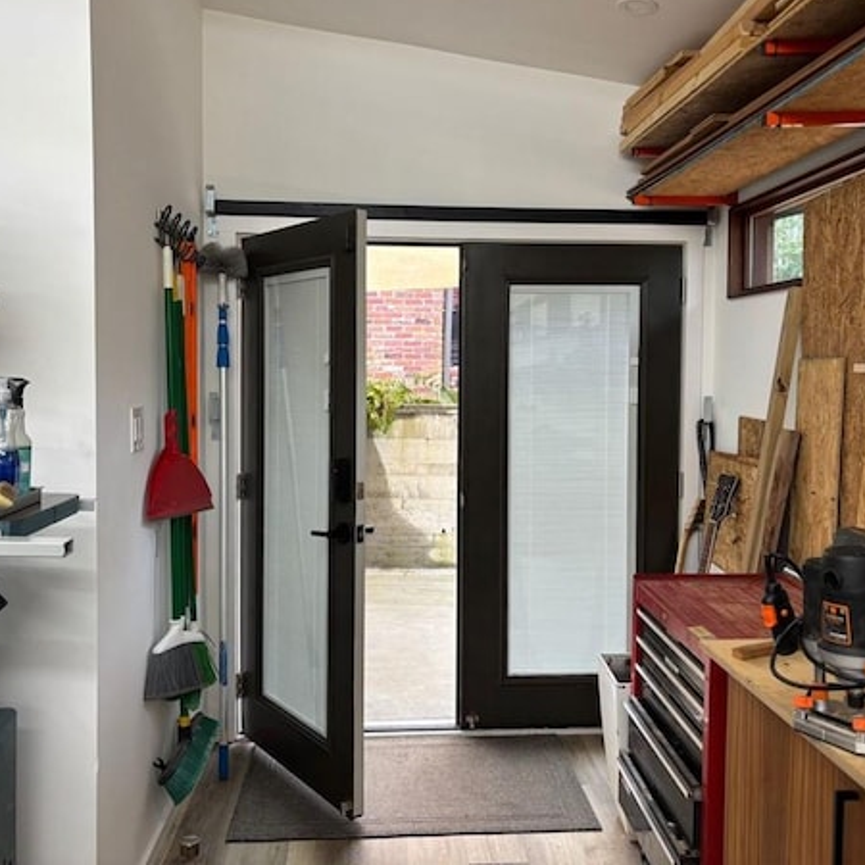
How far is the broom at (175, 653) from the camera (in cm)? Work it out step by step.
Endpoints: (181, 616), (181, 697)
Actual size ~ 24.6 cm
Size in pixels = 697 - 616 = 81 px
Focal length ~ 780 px
Depth = focal length * actual size / size in pixels = 780 * 24.6 / 81 = 236.9 cm
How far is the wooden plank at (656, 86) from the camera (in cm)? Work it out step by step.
Endpoints: (619, 127), (705, 48)
Actual size ~ 41.0 cm
Size in pixels = sqrt((705 - 619)**2 + (127 - 48)**2) = 117 px
Depth = focal length * actual size / size in pixels = 780 * 41.0 / 117 = 273.3 cm
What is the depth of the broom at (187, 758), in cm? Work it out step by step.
Endpoints: (217, 722), (163, 790)
Actual size ~ 27.5 cm
Size in pixels = sqrt((217 - 163)**2 + (790 - 722)**2) = 87 px
Depth = focal length * actual size / size in pixels = 780 * 27.5 / 87 = 246.6 cm
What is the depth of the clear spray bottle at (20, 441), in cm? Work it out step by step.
Endpoints: (18, 377), (24, 491)
Actual size ~ 23.8 cm
Size in pixels = sqrt((24 - 18)**2 + (491 - 377)**2) = 114 px
Depth = focal length * actual size / size in pixels = 780 * 23.8 / 114 = 162.8 cm
